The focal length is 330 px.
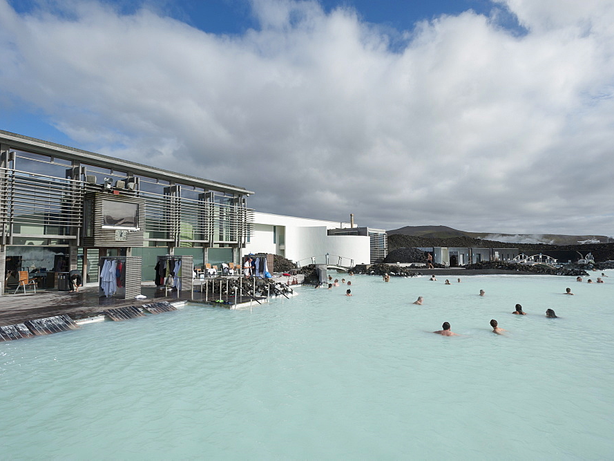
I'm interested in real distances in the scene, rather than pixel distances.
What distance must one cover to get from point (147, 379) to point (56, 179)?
12.9m

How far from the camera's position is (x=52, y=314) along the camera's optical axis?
9.99 m

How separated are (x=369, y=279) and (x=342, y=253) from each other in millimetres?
7808

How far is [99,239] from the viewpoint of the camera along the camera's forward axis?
1541cm

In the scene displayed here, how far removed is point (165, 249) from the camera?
66.7 ft

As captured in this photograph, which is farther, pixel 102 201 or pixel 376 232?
pixel 376 232

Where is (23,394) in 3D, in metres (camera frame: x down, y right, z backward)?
(2.74, -4.73, -5.63)

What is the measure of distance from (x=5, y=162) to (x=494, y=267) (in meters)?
40.7

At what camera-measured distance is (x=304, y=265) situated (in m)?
36.2

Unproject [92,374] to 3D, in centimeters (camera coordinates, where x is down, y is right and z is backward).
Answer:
(277, -412, -645)

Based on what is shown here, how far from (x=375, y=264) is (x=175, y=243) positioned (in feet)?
72.7

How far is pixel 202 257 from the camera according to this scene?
23.3m

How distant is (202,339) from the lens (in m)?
8.92

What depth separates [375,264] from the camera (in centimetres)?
3582

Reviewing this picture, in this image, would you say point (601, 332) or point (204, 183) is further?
point (204, 183)

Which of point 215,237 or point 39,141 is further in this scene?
point 215,237

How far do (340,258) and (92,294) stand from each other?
25.6m

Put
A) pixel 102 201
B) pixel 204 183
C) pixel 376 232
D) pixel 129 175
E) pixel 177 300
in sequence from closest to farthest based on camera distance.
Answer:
pixel 177 300
pixel 102 201
pixel 129 175
pixel 204 183
pixel 376 232

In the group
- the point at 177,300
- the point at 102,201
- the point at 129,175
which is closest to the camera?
the point at 177,300

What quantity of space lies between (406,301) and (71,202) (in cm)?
1666

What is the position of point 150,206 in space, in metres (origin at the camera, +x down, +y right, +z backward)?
(-1.37, -8.86, -18.85)

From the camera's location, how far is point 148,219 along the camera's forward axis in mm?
18912

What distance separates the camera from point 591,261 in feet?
159
